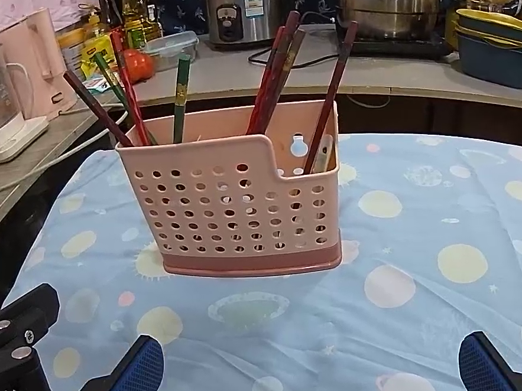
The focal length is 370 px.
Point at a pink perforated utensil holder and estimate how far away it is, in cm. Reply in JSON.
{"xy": [228, 204], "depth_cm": 30.0}
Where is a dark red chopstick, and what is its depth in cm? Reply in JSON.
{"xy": [353, 25], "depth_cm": 27.3}
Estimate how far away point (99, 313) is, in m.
0.32
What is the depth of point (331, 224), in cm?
32.6
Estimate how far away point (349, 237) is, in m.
0.38
